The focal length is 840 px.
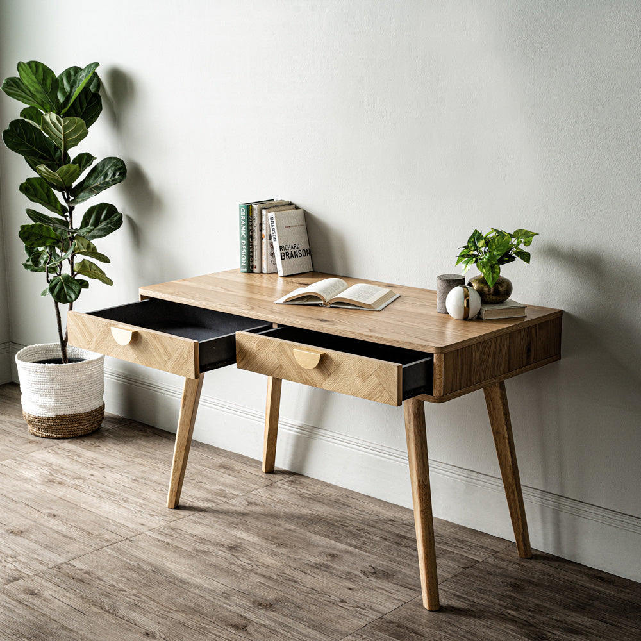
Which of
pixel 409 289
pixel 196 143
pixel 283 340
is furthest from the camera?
pixel 196 143

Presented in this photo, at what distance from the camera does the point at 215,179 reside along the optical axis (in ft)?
9.66

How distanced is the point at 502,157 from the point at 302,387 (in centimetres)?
105

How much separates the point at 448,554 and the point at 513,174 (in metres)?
1.05

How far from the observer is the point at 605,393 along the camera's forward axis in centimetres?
220

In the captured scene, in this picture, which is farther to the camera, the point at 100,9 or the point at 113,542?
the point at 100,9

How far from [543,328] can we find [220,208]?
128 cm

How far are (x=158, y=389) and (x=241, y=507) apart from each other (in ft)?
2.82

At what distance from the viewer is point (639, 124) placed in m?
2.01

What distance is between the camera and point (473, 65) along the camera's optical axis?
225cm

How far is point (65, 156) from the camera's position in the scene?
10.2 feet

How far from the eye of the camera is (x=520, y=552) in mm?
2324

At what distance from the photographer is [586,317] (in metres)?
2.20

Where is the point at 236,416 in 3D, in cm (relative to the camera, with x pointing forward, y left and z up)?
(307, 31, -35)

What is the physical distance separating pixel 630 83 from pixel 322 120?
96 cm

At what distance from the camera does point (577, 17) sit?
81.1 inches

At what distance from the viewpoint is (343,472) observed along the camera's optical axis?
9.12 ft

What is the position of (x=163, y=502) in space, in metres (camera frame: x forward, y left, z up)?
(2.65, 0.49, -0.57)

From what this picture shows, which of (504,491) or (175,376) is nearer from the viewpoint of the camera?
(504,491)

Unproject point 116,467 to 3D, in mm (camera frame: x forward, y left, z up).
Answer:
(2930, 707, -511)

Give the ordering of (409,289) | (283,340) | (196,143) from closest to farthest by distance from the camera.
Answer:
(283,340)
(409,289)
(196,143)

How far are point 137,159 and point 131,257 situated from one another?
0.38m
